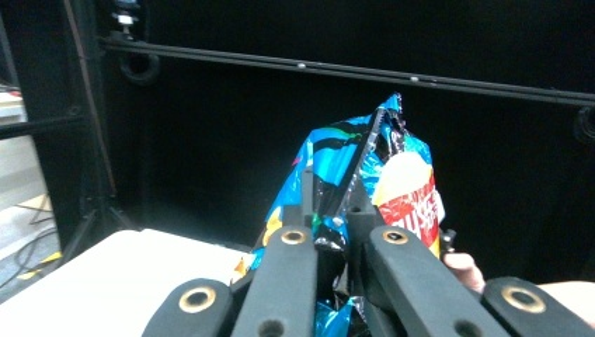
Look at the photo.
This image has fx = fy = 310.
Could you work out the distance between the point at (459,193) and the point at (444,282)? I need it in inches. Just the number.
51.6

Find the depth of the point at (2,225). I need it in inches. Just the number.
63.7

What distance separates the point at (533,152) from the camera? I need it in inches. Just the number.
43.9

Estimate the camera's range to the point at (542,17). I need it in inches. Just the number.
39.9

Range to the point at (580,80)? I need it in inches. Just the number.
41.0

